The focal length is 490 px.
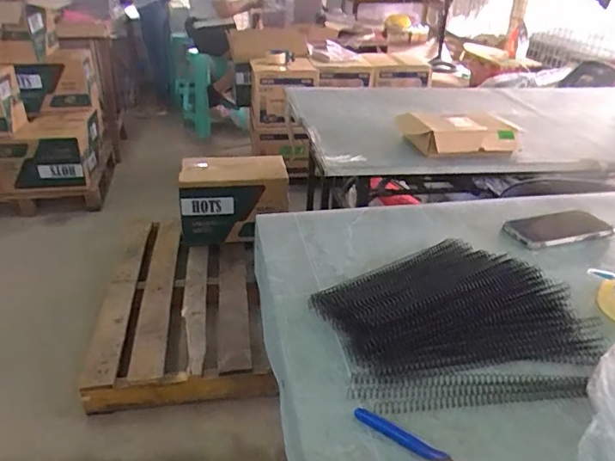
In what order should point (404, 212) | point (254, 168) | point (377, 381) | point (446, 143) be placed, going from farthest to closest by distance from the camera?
point (254, 168), point (446, 143), point (404, 212), point (377, 381)

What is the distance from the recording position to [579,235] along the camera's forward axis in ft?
2.608

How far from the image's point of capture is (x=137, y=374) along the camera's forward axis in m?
1.573

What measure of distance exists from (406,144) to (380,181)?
156 mm

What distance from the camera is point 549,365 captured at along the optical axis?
54.5 centimetres

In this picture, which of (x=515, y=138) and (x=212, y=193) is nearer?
(x=515, y=138)

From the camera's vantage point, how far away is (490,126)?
155.4 cm

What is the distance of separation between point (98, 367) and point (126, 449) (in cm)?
26.1

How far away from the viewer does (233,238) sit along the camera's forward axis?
7.164 feet

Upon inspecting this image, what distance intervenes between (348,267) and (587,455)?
0.371 meters

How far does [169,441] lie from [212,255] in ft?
2.953

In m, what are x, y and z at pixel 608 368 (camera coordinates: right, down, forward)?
(0.287, 0.131, 0.466)

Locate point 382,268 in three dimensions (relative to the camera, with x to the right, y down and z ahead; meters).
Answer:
(0.107, 0.055, 0.700)

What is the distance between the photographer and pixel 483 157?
149.9 centimetres

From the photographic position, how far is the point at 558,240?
31.10 inches

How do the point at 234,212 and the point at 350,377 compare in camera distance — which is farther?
the point at 234,212

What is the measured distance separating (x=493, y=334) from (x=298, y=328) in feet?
0.747

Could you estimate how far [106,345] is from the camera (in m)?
1.837

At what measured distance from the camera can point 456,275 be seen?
2.102ft

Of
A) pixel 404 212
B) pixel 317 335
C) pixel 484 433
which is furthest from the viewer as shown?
pixel 404 212

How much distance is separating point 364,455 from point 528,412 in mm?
180

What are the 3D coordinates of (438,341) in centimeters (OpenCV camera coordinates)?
(14.9, 12.6, 55.8)

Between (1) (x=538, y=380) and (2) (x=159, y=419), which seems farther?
(2) (x=159, y=419)
